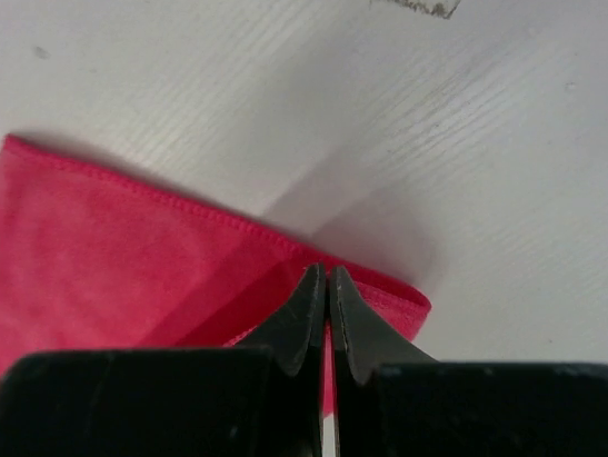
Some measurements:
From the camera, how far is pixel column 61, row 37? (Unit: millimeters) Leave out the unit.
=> 169
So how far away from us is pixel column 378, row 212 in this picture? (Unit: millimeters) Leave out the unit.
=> 195
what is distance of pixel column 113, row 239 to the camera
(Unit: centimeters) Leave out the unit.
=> 20.9
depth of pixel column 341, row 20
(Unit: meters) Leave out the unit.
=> 0.158
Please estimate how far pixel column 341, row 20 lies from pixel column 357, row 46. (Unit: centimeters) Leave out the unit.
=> 1.1
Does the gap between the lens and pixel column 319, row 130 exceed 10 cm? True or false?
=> True.
